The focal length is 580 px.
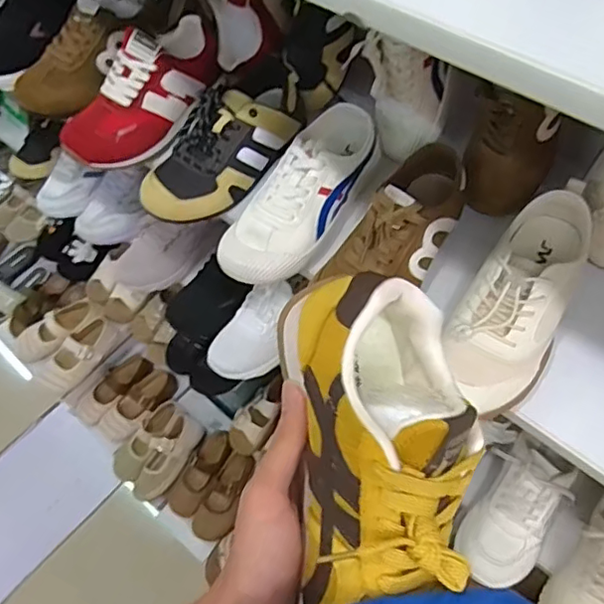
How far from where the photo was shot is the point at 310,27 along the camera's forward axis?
66.9 centimetres

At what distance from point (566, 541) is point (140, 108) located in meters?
0.787

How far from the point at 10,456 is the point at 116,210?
1.136 meters

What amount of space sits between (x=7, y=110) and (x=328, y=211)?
3.318 ft

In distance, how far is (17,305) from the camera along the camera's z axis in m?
1.908

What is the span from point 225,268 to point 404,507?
0.402 meters

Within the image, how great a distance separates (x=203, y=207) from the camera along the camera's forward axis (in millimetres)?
663

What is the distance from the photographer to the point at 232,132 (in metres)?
0.654

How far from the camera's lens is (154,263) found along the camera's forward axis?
3.435 feet

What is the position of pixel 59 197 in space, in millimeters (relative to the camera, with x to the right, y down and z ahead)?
(-474, -205, 1128)

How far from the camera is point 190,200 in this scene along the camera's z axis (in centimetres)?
65.2

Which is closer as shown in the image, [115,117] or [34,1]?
[115,117]

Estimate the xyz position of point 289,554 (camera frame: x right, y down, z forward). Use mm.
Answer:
(-6, 128, 292)

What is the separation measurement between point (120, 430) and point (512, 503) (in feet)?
4.110

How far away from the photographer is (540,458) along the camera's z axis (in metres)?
0.739

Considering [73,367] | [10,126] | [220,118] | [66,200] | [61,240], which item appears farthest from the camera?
[61,240]

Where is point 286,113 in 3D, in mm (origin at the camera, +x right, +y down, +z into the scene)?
(-18, -220, 676)

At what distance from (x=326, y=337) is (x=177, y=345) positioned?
3.906ft

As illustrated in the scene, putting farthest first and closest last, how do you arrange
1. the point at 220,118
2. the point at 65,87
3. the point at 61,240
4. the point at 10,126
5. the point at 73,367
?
1. the point at 61,240
2. the point at 73,367
3. the point at 10,126
4. the point at 65,87
5. the point at 220,118

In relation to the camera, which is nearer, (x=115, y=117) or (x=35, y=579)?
(x=115, y=117)

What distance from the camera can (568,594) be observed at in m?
0.691

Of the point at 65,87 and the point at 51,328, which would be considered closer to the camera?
the point at 65,87

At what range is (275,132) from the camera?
26.75 inches
